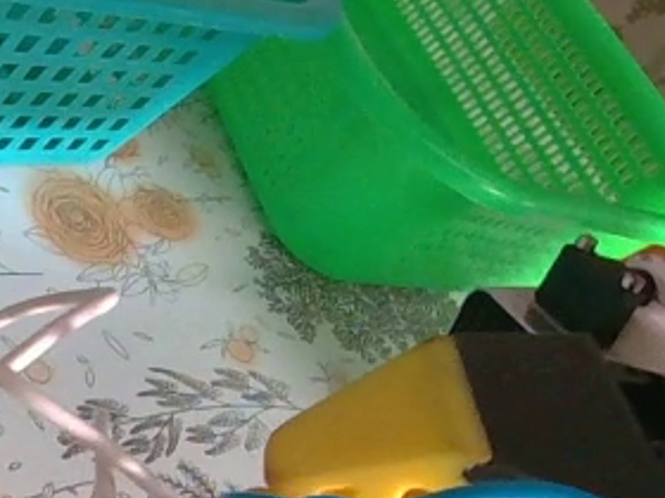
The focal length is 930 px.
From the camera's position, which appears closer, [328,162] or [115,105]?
[115,105]

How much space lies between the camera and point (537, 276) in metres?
0.471

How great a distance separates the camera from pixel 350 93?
1.109ft

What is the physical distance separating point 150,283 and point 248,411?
0.198 feet

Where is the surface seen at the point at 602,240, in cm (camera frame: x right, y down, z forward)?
(11.4, -0.2, 42.6)

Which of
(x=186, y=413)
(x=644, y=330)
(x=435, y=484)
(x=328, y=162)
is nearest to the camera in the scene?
(x=435, y=484)

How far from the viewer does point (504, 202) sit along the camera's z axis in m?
0.341

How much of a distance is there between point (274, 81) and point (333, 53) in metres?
0.061

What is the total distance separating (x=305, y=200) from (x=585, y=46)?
24.9 centimetres

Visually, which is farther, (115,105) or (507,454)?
(115,105)

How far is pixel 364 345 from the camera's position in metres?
0.403

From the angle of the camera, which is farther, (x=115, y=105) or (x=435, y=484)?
(x=115, y=105)

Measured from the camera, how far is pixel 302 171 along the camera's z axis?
384mm

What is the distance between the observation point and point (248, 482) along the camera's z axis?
30.8cm

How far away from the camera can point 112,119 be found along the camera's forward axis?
13.01 inches

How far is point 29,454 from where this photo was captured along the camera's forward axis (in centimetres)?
26.0

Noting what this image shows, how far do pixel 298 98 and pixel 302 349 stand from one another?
0.100m

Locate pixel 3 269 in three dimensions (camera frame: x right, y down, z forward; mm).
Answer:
(-110, 6, 300)

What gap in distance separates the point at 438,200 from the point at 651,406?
17.9 cm

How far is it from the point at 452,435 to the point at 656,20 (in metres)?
0.702

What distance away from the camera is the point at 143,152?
39.2 cm

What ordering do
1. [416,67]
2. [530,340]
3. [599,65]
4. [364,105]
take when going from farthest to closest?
[416,67]
[599,65]
[364,105]
[530,340]

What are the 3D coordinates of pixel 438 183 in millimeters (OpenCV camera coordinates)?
(36, -22, 346)
